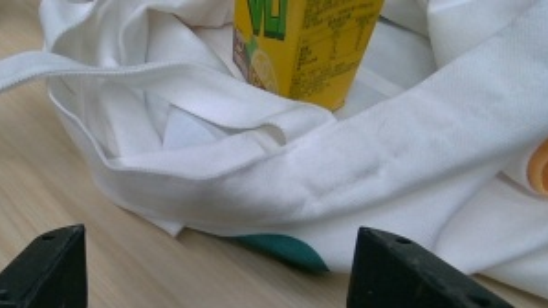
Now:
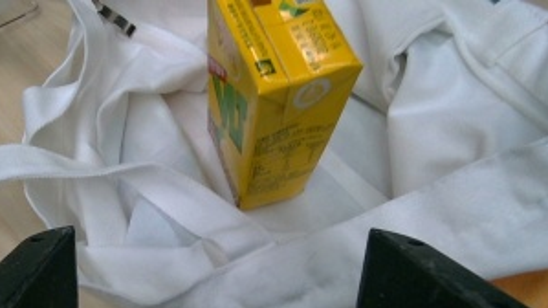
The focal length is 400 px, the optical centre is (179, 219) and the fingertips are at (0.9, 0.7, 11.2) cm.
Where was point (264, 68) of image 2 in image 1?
out of view
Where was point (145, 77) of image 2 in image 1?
out of view
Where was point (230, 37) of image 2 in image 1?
out of view
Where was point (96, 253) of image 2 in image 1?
[131, 161]
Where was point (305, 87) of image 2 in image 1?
out of view
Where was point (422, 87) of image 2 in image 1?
out of view
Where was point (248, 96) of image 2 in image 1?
out of view
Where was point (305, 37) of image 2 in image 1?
out of view
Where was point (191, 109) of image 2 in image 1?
[213, 42]
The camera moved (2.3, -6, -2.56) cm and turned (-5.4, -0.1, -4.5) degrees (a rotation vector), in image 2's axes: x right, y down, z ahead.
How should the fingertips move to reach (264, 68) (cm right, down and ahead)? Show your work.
In image 1: out of view, so can't triangulate
Depth ≈ 14.2 cm
Right of the camera = (x - centre x) · depth / focal length = (264 - 179) · 14.2 / 400 = 3.0 cm
Down from the camera = (y - centre y) · depth / focal length = (68 - 219) · 14.2 / 400 = -5.4 cm
Offset = (right, down, depth) - fingertips = (3.0, -5.4, 14.2) - (0.9, 0.7, 11.2) = (2.1, -6.1, 3.0) cm
Between the fingers? no
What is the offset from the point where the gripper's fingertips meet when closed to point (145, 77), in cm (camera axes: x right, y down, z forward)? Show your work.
In image 1: out of view, so can't triangulate
Depth ≈ 23.2 cm
Right of the camera = (x - centre x) · depth / focal length = (145 - 179) · 23.2 / 400 = -2.0 cm
Down from the camera = (y - centre y) · depth / focal length = (77 - 219) · 23.2 / 400 = -8.2 cm
Offset = (right, down, depth) - fingertips = (-2.0, -8.2, 23.2) - (0.9, 0.7, 11.2) = (-2.9, -8.9, 12.0) cm
Between the fingers? no
